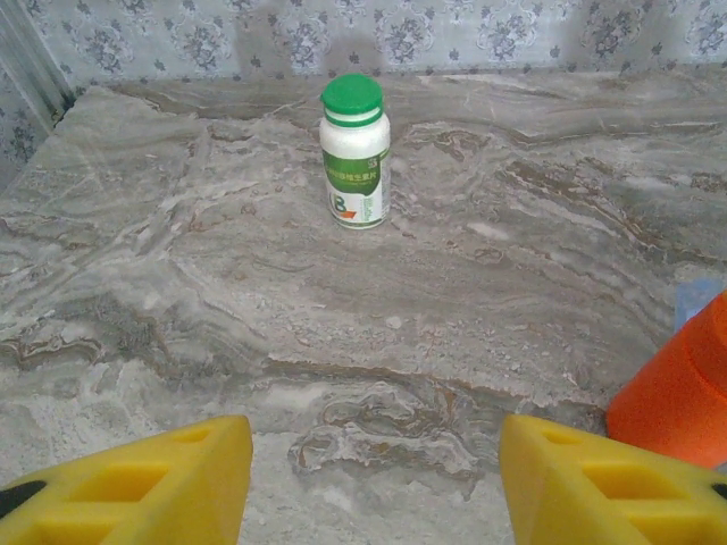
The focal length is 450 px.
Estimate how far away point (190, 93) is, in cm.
51.0
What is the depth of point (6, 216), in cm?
38.9
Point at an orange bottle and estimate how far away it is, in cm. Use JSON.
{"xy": [670, 411], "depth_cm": 20.3}
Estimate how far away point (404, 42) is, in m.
0.504
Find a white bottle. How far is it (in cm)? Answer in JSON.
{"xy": [354, 124], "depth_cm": 29.0}
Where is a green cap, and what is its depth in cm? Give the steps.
Position in the image: (352, 93)
Opposite edges: (322, 100), (382, 100)
Apparent size = 382 - 322 = 60 px
Real size ~ 3.9 cm
Depth = focal length * real size / apparent size = 450 * 3.9 / 60 = 29.2 cm
